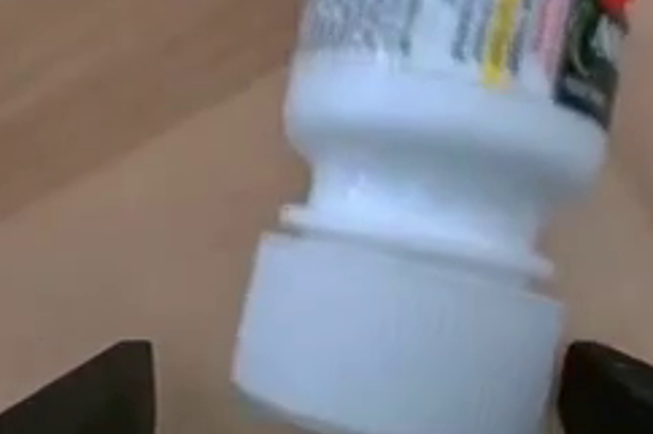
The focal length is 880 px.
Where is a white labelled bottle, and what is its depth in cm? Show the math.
Location: (470, 31)
Edges: (289, 70), (606, 133)
Span in pixels = √((606 − 289)² + (133 − 70)²) = 323 px
Physical span ≈ 3.2 cm
Depth = focal length × physical span ÷ span in pixels = 880 × 3.2 ÷ 323 = 8.7 cm
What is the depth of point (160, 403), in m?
0.118
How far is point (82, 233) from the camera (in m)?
0.120
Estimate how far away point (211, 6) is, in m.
0.121
